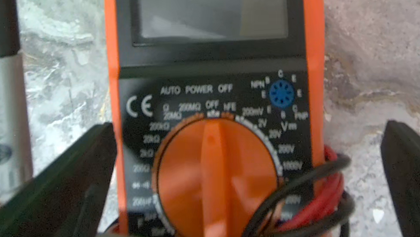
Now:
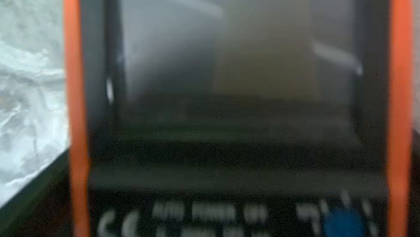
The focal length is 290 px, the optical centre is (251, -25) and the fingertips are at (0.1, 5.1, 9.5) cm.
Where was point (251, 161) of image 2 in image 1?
[224, 56]
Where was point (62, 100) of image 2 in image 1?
[90, 56]
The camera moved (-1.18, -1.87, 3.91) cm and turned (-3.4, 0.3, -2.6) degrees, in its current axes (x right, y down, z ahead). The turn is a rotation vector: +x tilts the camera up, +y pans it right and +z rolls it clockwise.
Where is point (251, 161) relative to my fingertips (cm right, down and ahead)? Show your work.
Same point in image 1: (224, 56)
Lens distortion: small
Without the rotation = (224, 56) rotated by (3.4, -0.3, 2.6) degrees = (220, 36)
Shift in y = 36 − 161 = -125 px
Pixels from centre = 36 − (-25) = 61 px
Depth = (focal length × move down − pixels from centre × move ahead) / shift = (290 × (-1.87) − 61 × 3.91) / (-125) = (-542.3 − 238.51) / (-125) = -780.81 / (-125) = 6.2 cm
Right of the camera ≈ 0.0 cm
Down from the camera ≈ 3.7 cm
From the fingertips = (right, down, depth) − fingertips = (0.0, 3.7, 6.2) − (0.1, 5.1, 9.5) = (-0.1, -1.4, -3.3) cm
Between the fingers? no
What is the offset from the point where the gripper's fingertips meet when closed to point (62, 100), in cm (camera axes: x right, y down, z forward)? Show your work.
Same point in image 1: (90, 56)
Lens distortion: small
Without the rotation = (90, 56) rotated by (3.4, -0.3, 2.6) degrees = (87, 31)
Shift in y = 31 − 100 = -69 px
Pixels from centre = 31 − (-25) = 56 px
Depth = (focal length × move down − pixels from centre × move ahead) / shift = (290 × (-1.87) − 56 × 3.91) / (-69) = (-542.3 − 218.96) / (-69) = -761.26 / (-69) = 11.0 cm
Right of the camera ≈ -7.1 cm
Down from the camera ≈ 4.4 cm
From the fingertips = (right, down, depth) − fingertips = (-7.1, 4.4, 11.0) − (0.1, 5.1, 9.5) = (-7.2, -0.7, 1.5) cm
Between the fingers? no
